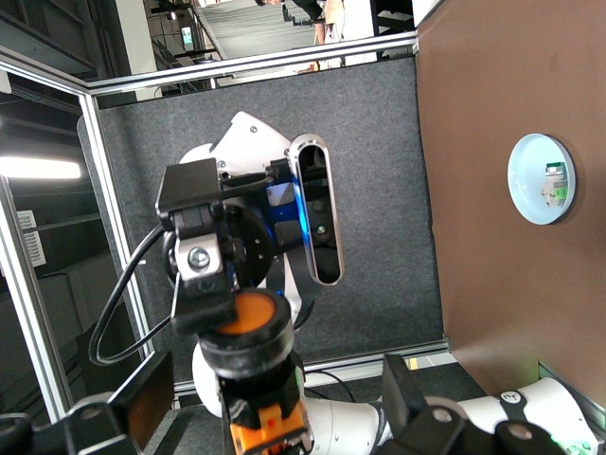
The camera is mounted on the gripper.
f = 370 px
Out of the spot at pixel 391,47 and the blue plate at 541,178, closest to the camera is the blue plate at 541,178.
In terms of distance to the camera, between the spot at pixel 478,244 and the spot at pixel 117,133 the larger belongs to the spot at pixel 117,133.
Relative to the camera, the spot at pixel 534,212 sits at a depth of 2.5 feet.
The spot at pixel 440,142 sits 4.0 feet from the camera.
The spot at pixel 148,313 has a depth from the camera of 4.9 feet.
